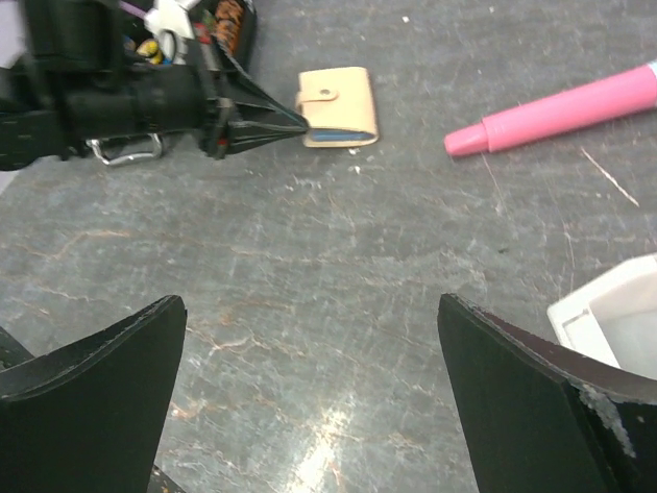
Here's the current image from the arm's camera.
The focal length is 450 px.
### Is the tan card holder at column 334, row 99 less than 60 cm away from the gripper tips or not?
yes

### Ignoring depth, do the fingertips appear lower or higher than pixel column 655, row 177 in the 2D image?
lower

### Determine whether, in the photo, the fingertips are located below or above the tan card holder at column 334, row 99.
below

